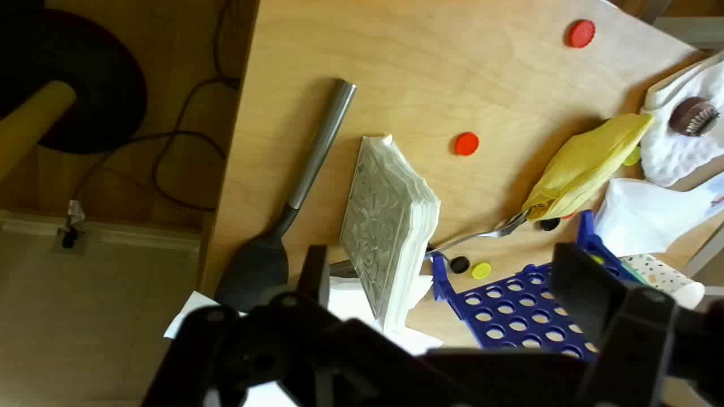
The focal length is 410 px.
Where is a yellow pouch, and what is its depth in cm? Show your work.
Location: (588, 165)
Endpoints: (565, 143), (604, 182)
Size in pixels = √((604 - 565)² + (182 - 143)²) = 55 px
True size ≈ 7.7 cm
Depth = focal length · true size / size in pixels = 410 · 7.7 / 55 = 57.4 cm
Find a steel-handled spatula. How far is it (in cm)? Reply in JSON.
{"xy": [301, 186], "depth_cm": 49.6}
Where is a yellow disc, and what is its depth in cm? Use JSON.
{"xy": [481, 269], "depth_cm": 67.6}
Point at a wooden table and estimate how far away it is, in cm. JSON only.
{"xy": [418, 61], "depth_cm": 47.1}
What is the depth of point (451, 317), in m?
0.73
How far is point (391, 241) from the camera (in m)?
0.42
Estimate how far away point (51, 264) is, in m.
1.08
